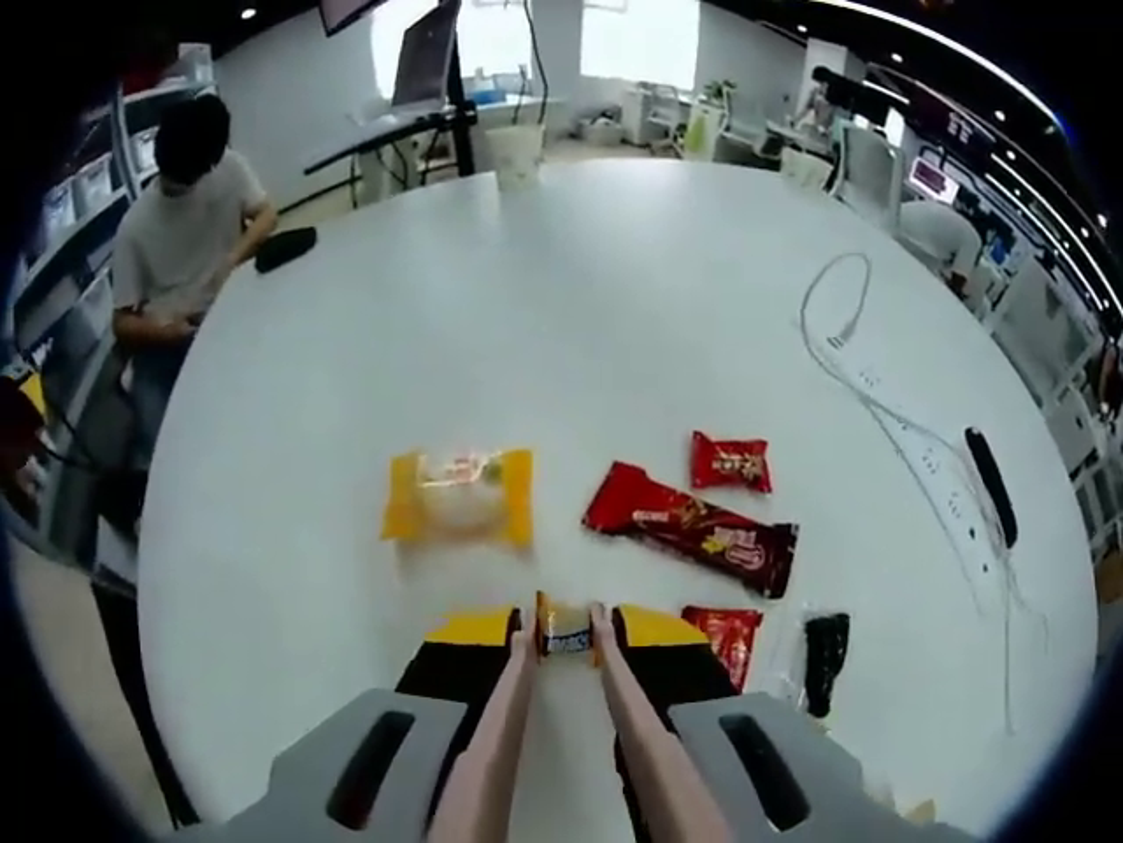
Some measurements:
From the camera's view, is the claim 'the yellow snack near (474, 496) is not right of the small red packet near (730, 461)' mistaken?

no

If paper is unrolled rightward across the image from beyond both, which of the yellow snack or the small red packet near (730, 461) vanishes under it first?

the yellow snack

